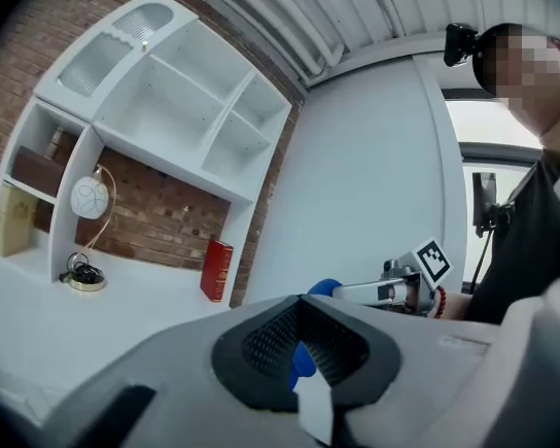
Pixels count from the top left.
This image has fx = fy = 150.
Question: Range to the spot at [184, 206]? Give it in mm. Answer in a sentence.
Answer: The camera is separated from the spot at [184, 206] by 784 millimeters.

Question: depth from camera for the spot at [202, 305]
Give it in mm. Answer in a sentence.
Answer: The spot at [202, 305] appears at a camera distance of 616 millimeters.

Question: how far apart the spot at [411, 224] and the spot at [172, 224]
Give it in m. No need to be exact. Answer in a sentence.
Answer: The spot at [411, 224] and the spot at [172, 224] are 1.13 meters apart.

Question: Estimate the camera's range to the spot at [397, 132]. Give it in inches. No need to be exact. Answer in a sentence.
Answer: From the viewpoint of this photo, the spot at [397, 132] is 25 inches away.

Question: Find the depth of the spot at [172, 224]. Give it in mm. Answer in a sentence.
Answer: Along the camera's viewing axis, the spot at [172, 224] is 748 millimeters out.

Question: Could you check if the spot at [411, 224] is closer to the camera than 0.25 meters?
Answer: Nope.

